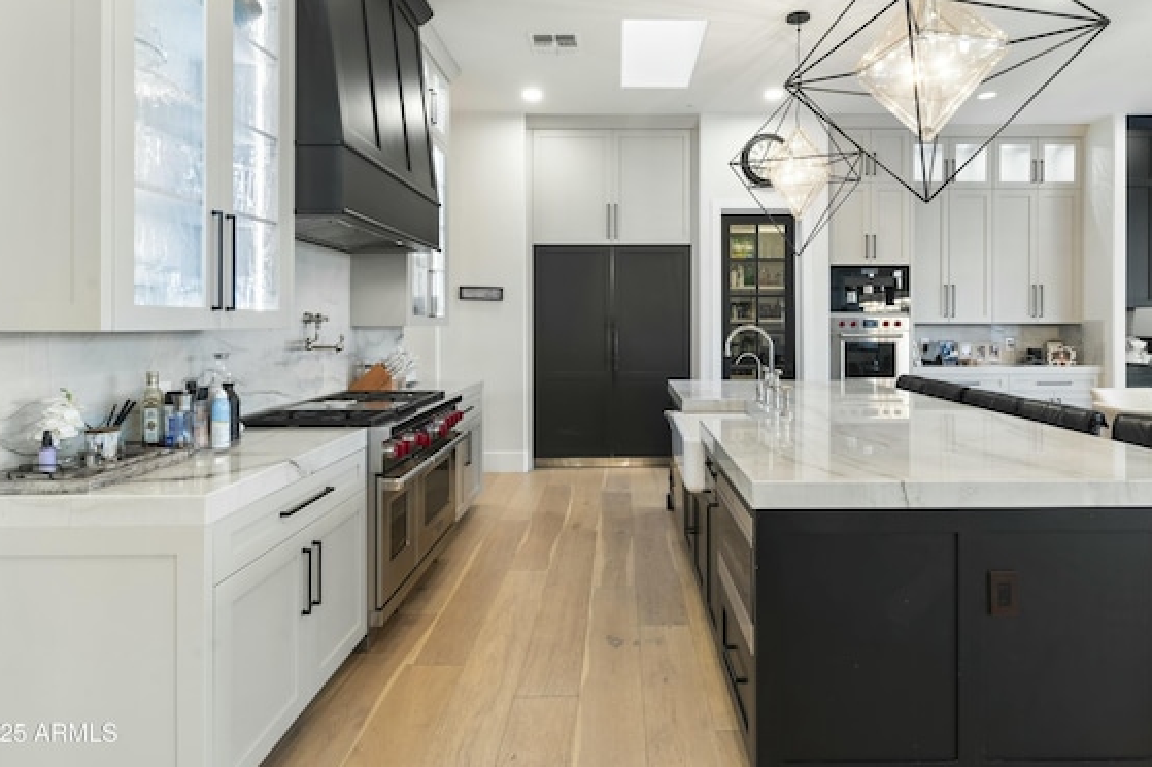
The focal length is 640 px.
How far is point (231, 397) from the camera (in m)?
2.14
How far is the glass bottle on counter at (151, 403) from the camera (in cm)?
199.5
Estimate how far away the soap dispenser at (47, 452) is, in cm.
164.1
